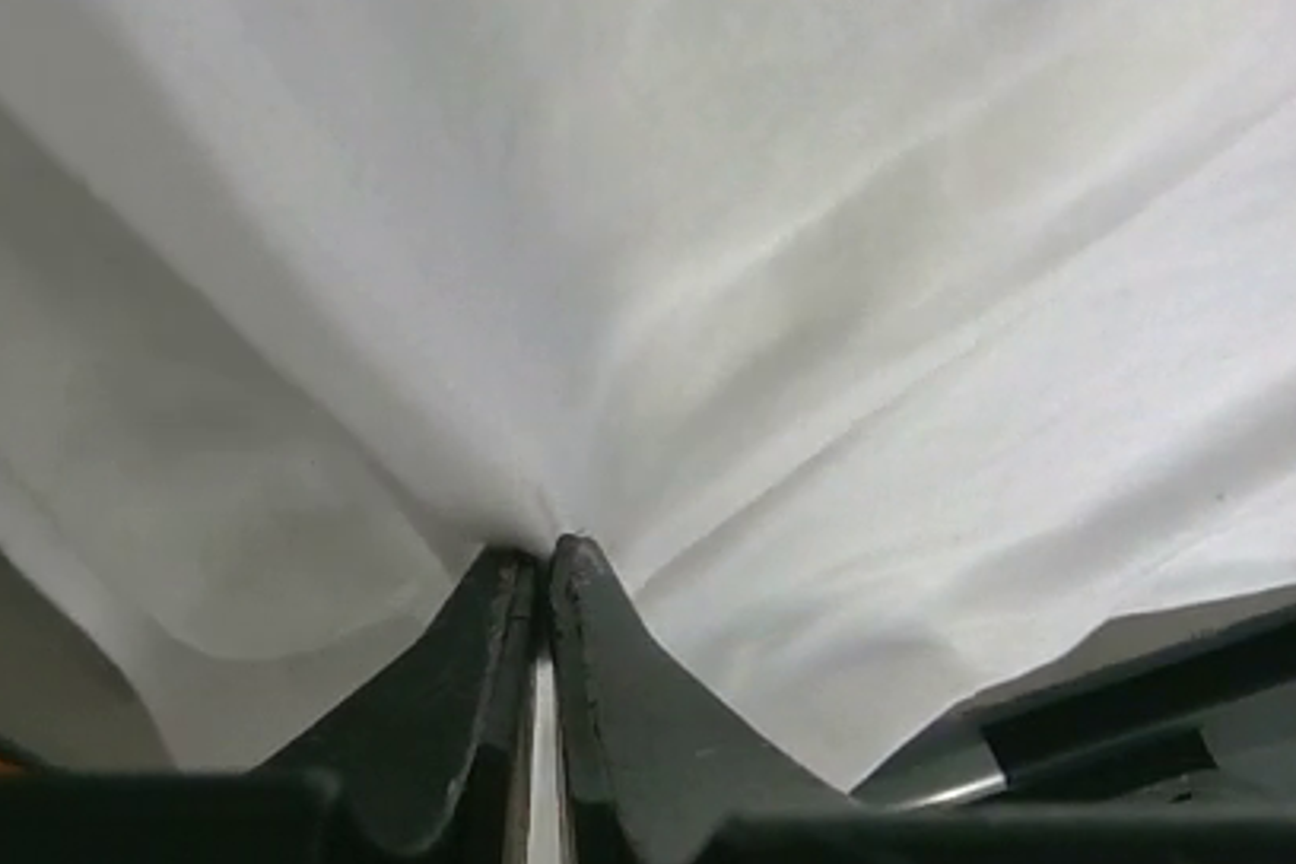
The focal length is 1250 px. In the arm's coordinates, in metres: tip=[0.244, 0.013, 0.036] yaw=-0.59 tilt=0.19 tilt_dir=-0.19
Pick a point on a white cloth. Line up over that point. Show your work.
White cloth: at (614, 61)
Where the gripper would land: (518, 460)
Error right in the image: about 0.012 m
Error up in the image: about 0.054 m
Image right, in the arm's axes = (cos(yaw), sin(yaw)) = (cos(-0.59), sin(-0.59)) = (0.831, -0.556)
Image up, in the arm's axes = (-sin(yaw), cos(yaw)) = (0.556, 0.831)
Move = error right * image right + error up * image up = 0.012 * (0.831, -0.556) + 0.054 * (0.556, 0.831) = (0.040, 0.038) m
New position = tip + move = (0.244, 0.013) + (0.040, 0.038) = (0.284, 0.051) m
Length of the move = sqrt(0.040^2 + 0.038^2) = 0.055 m
Already lined up (within 0.02 m)? 0.055 >= 0.02, so no
